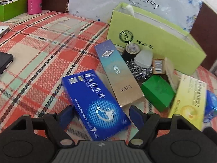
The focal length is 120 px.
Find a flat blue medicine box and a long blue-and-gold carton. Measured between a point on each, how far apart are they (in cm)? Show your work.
Flat blue medicine box: at (96, 104), depth ≈ 14.4 cm
Long blue-and-gold carton: at (117, 72), depth ≈ 19.1 cm
Gap in the image plane ≈ 5.2 cm
Depth gap = 19.1 - 14.4 = 4.7 cm
Straight-line distance = √(gap in the image plane² + depth gap²) = √(5.2² + 4.7²) = 7.0 cm
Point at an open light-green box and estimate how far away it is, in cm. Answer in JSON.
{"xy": [151, 33], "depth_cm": 24.9}
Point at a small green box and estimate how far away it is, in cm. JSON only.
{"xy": [157, 93], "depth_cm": 18.8}
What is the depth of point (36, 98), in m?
0.157
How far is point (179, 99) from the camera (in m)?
0.180
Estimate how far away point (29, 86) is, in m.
0.166
